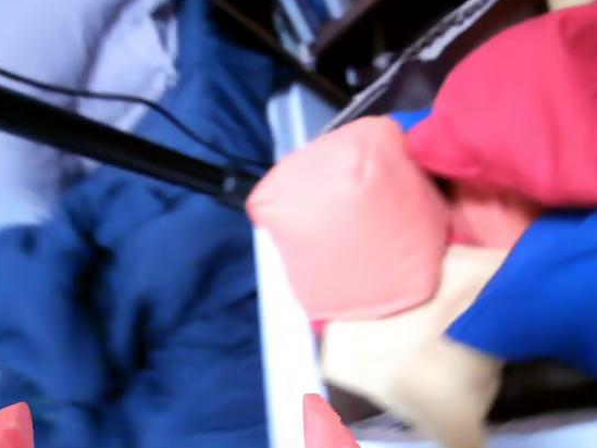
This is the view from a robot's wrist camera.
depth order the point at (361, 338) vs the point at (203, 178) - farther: The point at (203, 178).
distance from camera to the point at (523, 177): 0.108 meters.
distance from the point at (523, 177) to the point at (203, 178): 0.213 meters.
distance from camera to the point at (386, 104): 0.199 meters.
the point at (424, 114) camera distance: 0.158 meters.
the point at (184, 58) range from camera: 0.742 meters.
